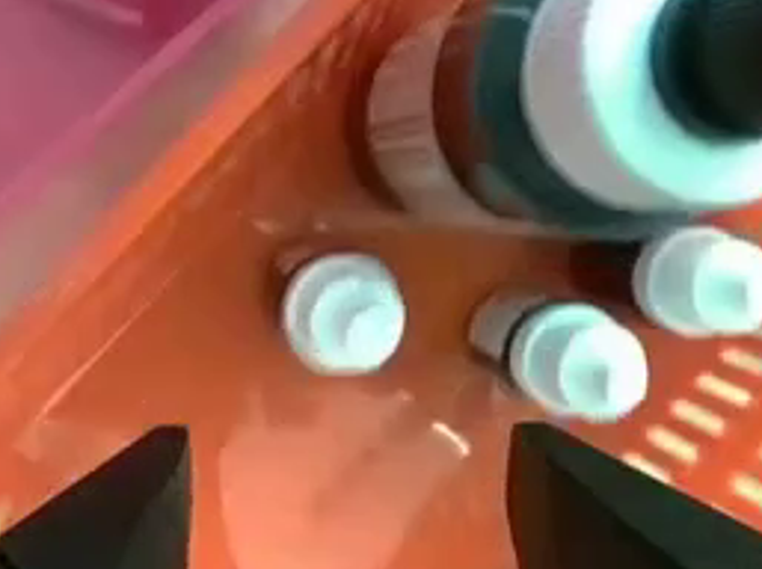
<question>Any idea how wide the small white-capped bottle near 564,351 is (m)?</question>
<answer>Somewhere near 0.018 m.</answer>
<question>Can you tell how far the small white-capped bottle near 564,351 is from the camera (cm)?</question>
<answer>14.8 cm, roughly.</answer>
